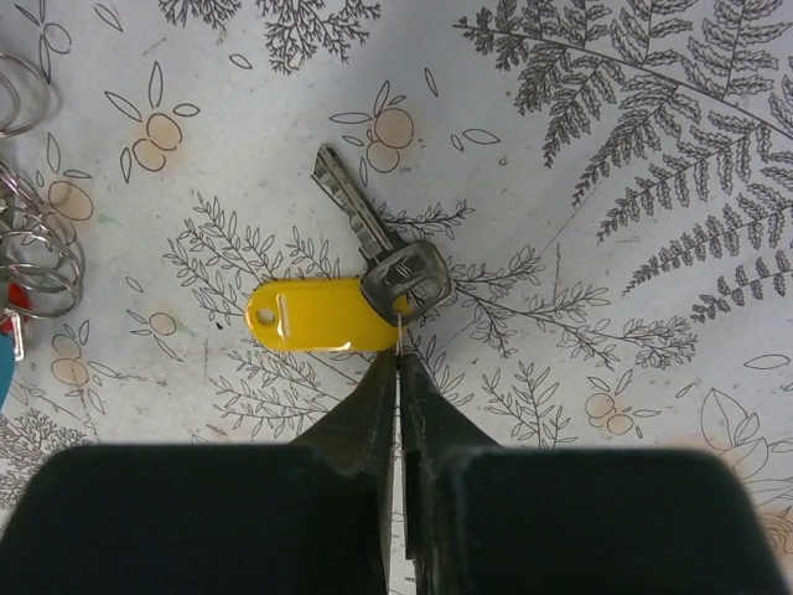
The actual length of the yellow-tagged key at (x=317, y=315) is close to 0.04 m.
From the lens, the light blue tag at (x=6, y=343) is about 0.14 m away.
